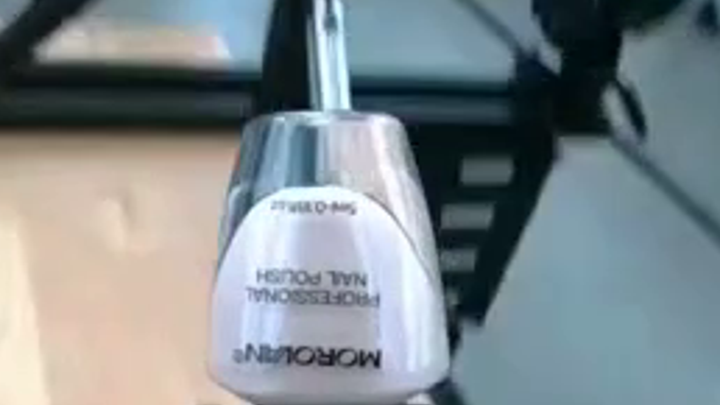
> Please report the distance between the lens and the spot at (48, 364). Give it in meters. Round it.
0.41
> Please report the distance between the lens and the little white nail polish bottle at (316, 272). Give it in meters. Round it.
0.09
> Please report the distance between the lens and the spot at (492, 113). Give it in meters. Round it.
0.72
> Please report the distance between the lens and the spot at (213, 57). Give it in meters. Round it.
0.70
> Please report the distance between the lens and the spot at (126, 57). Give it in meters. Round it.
0.66
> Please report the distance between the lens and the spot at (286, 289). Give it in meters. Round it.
0.09
